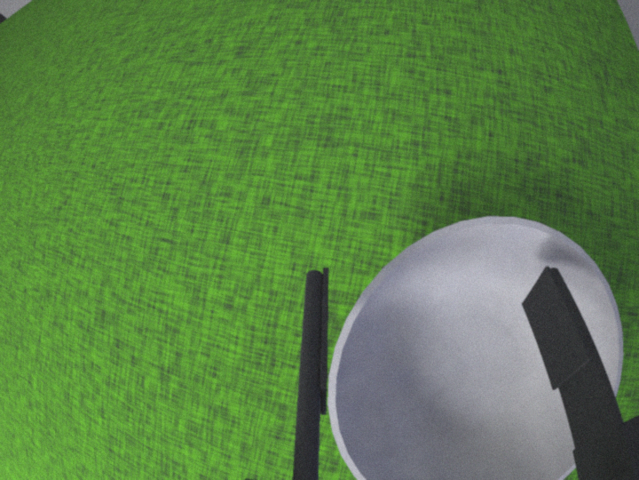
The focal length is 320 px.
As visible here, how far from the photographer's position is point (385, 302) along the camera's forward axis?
0.449 feet

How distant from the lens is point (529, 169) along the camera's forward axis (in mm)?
158

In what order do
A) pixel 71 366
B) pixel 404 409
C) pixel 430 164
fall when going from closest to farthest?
pixel 404 409 → pixel 430 164 → pixel 71 366

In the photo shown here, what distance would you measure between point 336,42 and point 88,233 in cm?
22.9

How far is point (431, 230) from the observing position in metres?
0.163

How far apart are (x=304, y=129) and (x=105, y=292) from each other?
176 millimetres

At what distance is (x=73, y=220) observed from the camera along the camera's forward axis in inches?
8.23

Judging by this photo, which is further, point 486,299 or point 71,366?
point 71,366

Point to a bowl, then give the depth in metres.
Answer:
(463, 358), 0.146 metres

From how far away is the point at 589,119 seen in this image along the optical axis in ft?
0.507

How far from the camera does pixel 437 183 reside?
16.7 centimetres

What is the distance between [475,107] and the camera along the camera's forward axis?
17.0 cm

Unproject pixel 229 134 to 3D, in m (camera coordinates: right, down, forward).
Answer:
(-0.057, -0.067, 0.193)

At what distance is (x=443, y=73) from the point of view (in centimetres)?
17.6

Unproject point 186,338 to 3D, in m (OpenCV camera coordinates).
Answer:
(-0.079, 0.059, 0.176)

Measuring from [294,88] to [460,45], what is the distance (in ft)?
0.386

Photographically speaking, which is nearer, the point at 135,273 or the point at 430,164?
the point at 430,164

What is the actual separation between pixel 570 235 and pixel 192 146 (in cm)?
24.2
